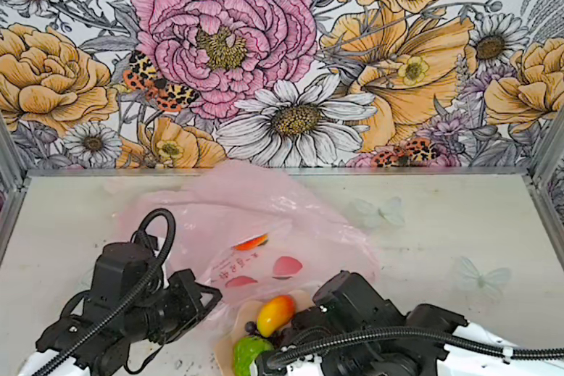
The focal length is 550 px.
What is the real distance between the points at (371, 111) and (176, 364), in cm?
65.2
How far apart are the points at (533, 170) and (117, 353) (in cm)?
107.6
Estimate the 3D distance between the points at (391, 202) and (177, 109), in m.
0.498
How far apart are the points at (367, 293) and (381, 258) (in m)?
0.483
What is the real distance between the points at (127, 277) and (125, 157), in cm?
69.5
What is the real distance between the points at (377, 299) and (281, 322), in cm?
31.0
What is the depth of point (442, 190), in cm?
122.2
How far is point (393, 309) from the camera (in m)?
0.639
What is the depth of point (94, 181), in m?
1.249
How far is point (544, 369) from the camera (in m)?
0.502
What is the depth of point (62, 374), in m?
0.543
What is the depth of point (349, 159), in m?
1.277
